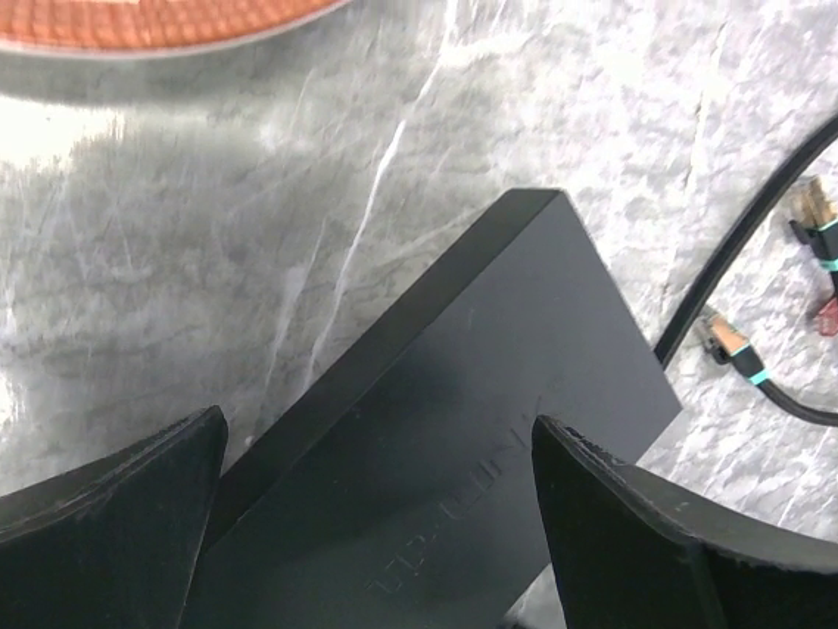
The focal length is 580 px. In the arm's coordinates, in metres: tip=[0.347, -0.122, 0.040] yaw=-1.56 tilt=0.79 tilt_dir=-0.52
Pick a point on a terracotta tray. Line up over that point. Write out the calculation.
Terracotta tray: at (74, 25)
Going straight down, the gripper lands at: (371, 422)
Gap right in the picture: about -0.061 m
Gap up in the picture: about 0.083 m
Picture right, in the arm's axes = (cos(yaw), sin(yaw)) = (cos(-1.56), sin(-1.56)) = (0.011, -1.000)
Picture up, in the arm's axes = (-sin(yaw), cos(yaw)) = (1.000, 0.011)
Move = gap right * picture right + gap up * picture up = -0.061 * (0.011, -1.000) + 0.083 * (1.000, 0.011) = (0.082, 0.062) m
Goal = tip + move = (0.347, -0.122) + (0.082, 0.062) = (0.429, -0.060) m
Length of the move = sqrt(0.082^2 + 0.062^2) = 0.103 m
Lined up before the move (within 0.02 m)? 0.103 >= 0.02, so no
